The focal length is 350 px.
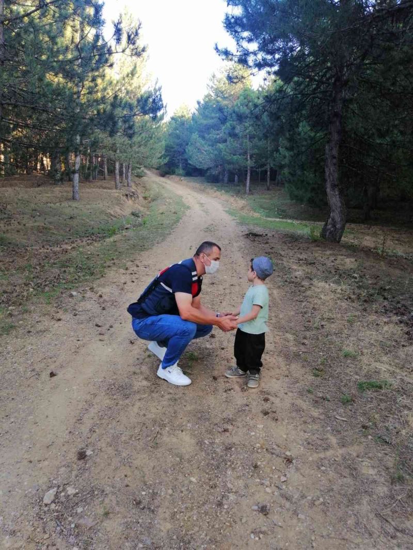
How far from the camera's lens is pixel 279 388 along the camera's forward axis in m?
3.83

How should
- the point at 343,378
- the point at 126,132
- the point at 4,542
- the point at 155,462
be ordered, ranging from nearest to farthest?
the point at 4,542
the point at 155,462
the point at 343,378
the point at 126,132

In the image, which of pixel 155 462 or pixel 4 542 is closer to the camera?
pixel 4 542

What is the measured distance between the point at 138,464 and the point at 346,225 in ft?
63.1

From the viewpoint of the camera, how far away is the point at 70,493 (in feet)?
8.29

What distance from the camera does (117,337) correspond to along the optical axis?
498 centimetres

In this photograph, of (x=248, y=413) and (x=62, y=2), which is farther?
(x=62, y=2)

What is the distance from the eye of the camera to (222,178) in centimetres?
4925

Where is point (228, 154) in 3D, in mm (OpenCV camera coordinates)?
(2258, -12147, 35562)

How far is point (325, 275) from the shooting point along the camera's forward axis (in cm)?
825

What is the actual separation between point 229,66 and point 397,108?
131 feet

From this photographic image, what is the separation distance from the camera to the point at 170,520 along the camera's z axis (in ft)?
7.73

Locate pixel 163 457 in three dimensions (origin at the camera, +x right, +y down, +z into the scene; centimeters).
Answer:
(-35, 148, 286)

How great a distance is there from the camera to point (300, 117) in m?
12.1

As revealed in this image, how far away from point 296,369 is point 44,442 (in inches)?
110

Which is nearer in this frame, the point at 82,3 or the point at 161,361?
the point at 161,361

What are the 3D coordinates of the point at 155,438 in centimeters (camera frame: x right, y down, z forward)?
(-44, 142, 305)

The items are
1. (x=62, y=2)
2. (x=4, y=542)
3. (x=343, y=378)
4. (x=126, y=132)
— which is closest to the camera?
(x=4, y=542)

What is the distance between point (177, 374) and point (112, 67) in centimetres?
927

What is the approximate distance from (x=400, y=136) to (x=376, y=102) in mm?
3353

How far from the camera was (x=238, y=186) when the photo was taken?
43.2 m

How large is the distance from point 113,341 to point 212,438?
7.46 feet

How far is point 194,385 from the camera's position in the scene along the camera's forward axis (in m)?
3.85
